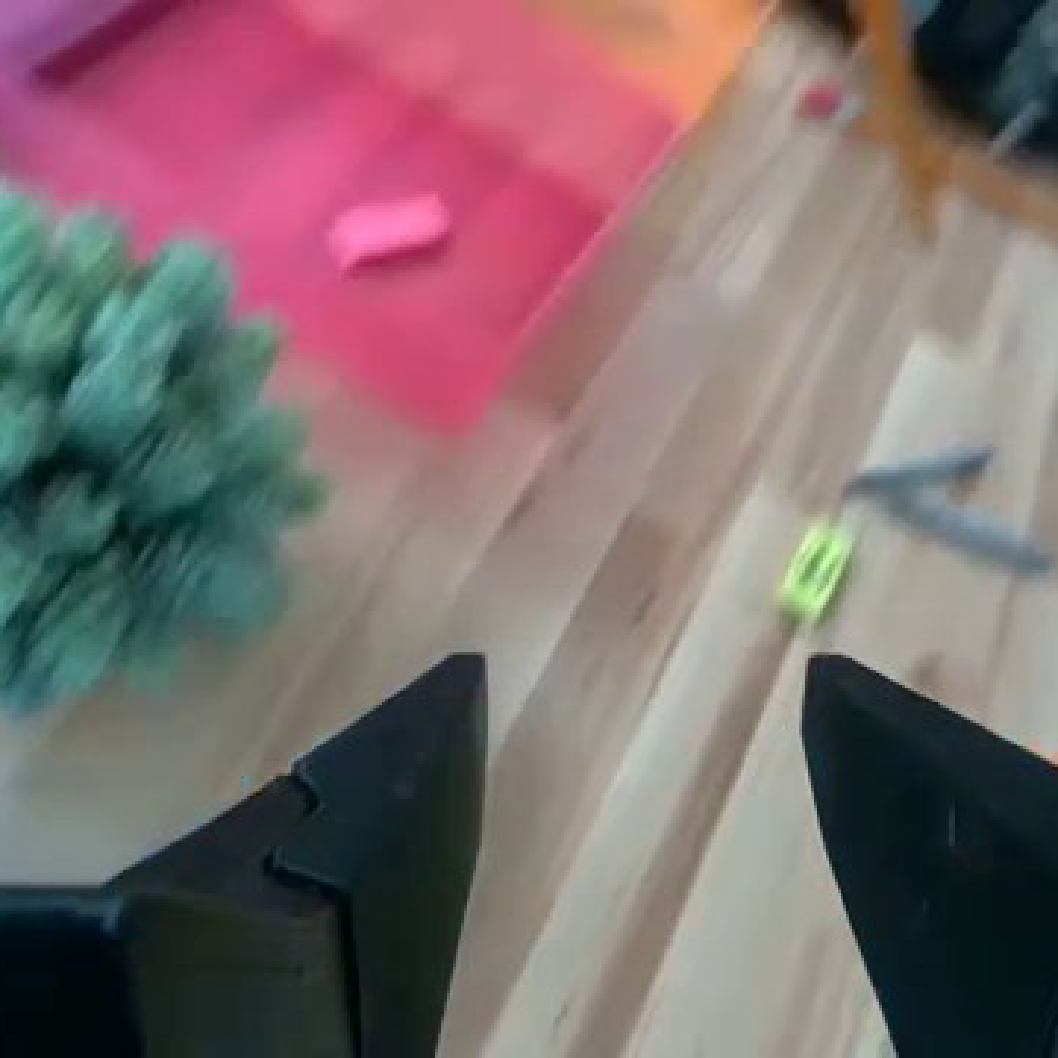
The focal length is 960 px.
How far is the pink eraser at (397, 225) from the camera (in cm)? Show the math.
True span ≈ 5.9 cm
Endpoints: (329, 243), (449, 213)
Apparent span = √((449 − 329)² + (243 − 213)²) = 124 px
Depth = focal length × true span ÷ apparent span = 960 × 5.9 ÷ 124 = 45.7 cm
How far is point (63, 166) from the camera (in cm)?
37.5
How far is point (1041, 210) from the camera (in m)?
0.58
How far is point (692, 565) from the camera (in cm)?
41.0
